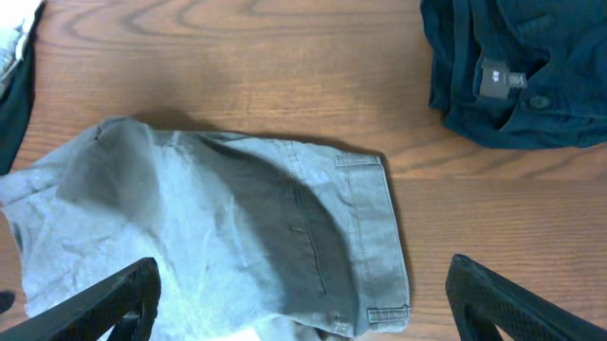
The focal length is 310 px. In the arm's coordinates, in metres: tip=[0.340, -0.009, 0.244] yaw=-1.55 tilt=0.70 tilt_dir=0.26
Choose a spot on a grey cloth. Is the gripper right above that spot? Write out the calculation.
Grey cloth: pixel (258, 214)
Spot straight below the gripper: (345, 258)
Offset right in the picture ≈ -0.075 m
Offset up in the picture ≈ 0.040 m
Picture right, in the arm's axes = (cos(yaw), sin(yaw)) = (cos(-1.55), sin(-1.55)) = (0.021, -1.000)
Picture up, in the arm's axes = (-sin(yaw), cos(yaw)) = (1.000, 0.021)
Move = offset right × picture right + offset up × picture up = -0.075 × (0.021, -1.000) + 0.040 × (1.000, 0.021) = (0.038, 0.076) m
New position = tip + move = (0.340, -0.009) + (0.038, 0.076) = (0.378, 0.067) m
Length of the move = √(0.038² + 0.076²) = 0.085 m
Lined up (within 0.02 m)? 0.085 ≥ 0.02, so no
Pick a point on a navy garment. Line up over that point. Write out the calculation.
Navy garment: pixel (542, 36)
Spot straight below the gripper: (345, 258)
Offset right in the picture ≈ 0.206 m
Offset up in the picture ≈ 0.220 m
Picture right, in the arm's axes = (cos(yaw), sin(yaw)) = (cos(-1.55), sin(-1.55)) = (0.021, -1.000)
Picture up, in the arm's axes = (-sin(yaw), cos(yaw)) = (1.000, 0.021)
Move = offset right × picture right + offset up × picture up = 0.206 × (0.021, -1.000) + 0.220 × (1.000, 0.021) = (0.224, -0.201) m
New position = tip + move = (0.340, -0.009) + (0.224, -0.201) = (0.564, -0.210) m
Length of the move = √(0.224² + (-0.201)²) = 0.301 m
Lined up before moving (within 0.02 m)? 0.301 ≥ 0.02, so no
